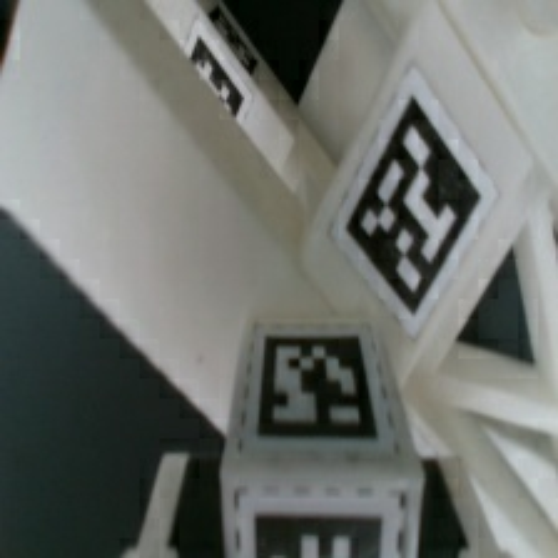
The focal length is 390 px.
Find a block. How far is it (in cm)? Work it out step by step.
Position in the image: (320, 459)
Edges: (227, 439), (409, 439)
Size in the image = 409 - 227 = 182 px
Real size ≈ 2.9 cm
Distance from the camera = focal length * real size / size in the image = 390 * 2.9 / 182 = 6.2 cm
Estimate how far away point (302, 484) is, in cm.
6.0
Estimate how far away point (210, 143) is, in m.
0.085
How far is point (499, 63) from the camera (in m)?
0.078
